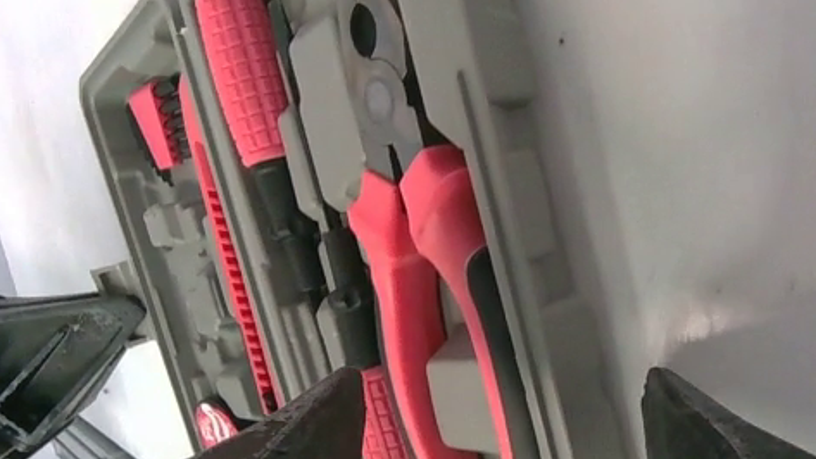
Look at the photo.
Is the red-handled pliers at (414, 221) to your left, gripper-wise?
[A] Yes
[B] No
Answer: [A]
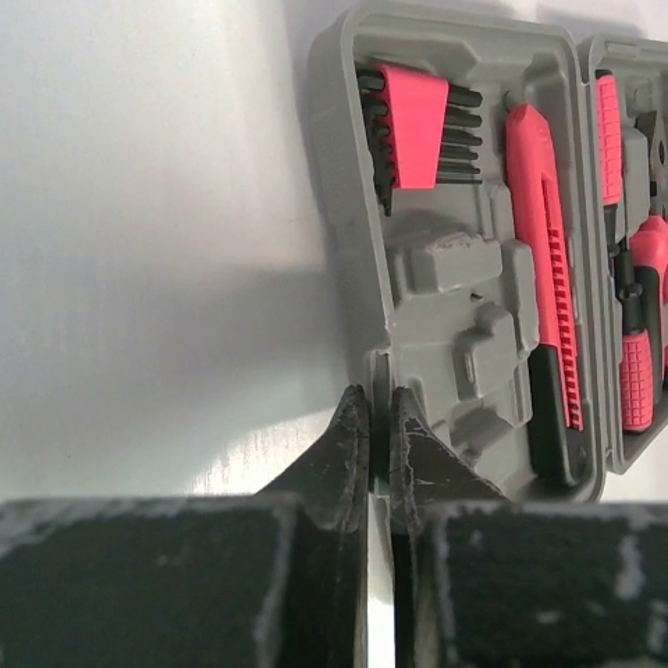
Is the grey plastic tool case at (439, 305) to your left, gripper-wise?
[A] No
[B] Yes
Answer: [A]
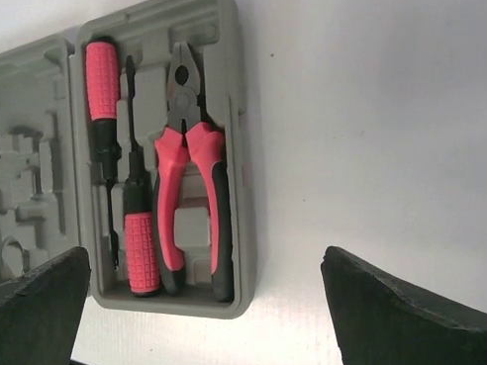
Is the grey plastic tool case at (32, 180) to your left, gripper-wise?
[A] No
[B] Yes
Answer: [B]
